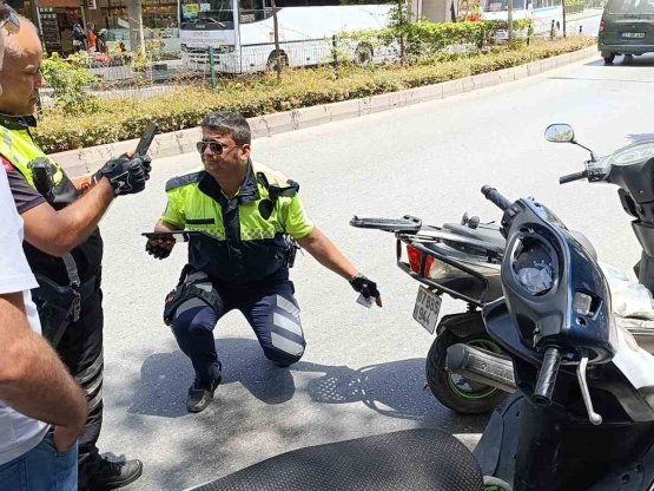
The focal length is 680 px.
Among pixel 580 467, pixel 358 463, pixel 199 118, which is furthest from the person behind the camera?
pixel 199 118

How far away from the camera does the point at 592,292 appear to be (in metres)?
1.64

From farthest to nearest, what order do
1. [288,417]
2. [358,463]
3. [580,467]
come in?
[288,417] > [580,467] > [358,463]

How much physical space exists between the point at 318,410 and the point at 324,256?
719 millimetres

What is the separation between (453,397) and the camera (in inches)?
117

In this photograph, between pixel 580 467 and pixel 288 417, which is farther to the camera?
pixel 288 417

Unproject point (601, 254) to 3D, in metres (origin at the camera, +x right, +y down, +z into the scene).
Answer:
(1.92, 0.06, 4.82)

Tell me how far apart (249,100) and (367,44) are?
5670 mm

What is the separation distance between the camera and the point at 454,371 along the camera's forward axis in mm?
2416

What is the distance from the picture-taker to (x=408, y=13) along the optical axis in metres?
15.7

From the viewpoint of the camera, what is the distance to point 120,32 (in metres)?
22.8

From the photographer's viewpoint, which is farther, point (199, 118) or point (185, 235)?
point (199, 118)

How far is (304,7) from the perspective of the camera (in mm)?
17959

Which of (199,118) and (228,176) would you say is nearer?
(228,176)

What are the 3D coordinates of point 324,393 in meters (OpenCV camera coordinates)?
(-0.01, 0.71, 3.27)

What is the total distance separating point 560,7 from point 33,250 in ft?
111

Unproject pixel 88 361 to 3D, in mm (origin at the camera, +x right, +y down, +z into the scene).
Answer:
(-853, 416, 2411)

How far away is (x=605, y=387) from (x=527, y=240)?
48cm

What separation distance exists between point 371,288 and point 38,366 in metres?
2.09

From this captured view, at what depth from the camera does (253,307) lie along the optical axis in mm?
3293

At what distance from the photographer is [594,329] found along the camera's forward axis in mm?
1604

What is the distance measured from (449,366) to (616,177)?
1399 millimetres

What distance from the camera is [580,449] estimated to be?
1.95 m
